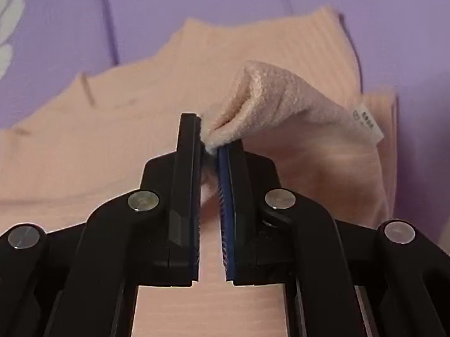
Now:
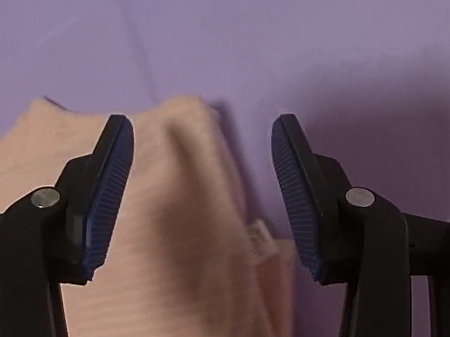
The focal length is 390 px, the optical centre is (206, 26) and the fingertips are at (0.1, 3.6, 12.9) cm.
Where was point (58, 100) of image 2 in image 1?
[206, 18]
